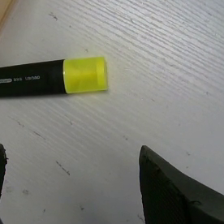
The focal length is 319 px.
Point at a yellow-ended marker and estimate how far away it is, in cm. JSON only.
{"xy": [44, 76], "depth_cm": 25.1}
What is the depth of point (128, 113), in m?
0.256
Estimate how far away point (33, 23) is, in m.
0.265
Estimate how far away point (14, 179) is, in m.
0.277
